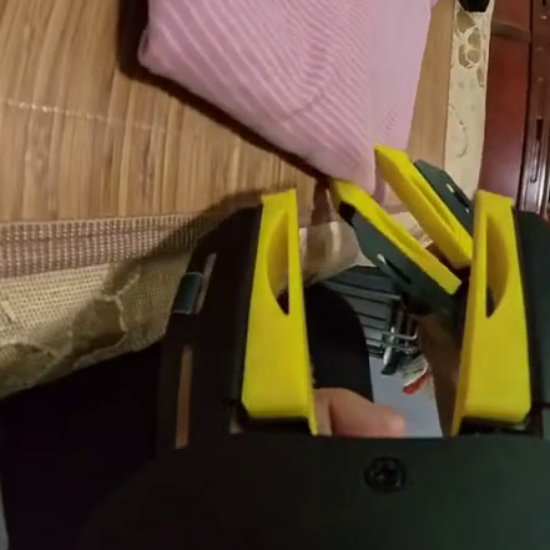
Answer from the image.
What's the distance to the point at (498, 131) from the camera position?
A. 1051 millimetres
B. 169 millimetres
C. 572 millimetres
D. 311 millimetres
A
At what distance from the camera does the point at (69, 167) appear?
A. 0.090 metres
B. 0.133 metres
B
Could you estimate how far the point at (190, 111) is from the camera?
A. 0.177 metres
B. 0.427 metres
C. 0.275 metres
A
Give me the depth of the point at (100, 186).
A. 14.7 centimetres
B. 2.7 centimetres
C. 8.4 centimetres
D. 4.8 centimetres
A
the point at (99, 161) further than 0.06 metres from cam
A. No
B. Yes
B
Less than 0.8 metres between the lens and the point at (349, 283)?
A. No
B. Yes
A
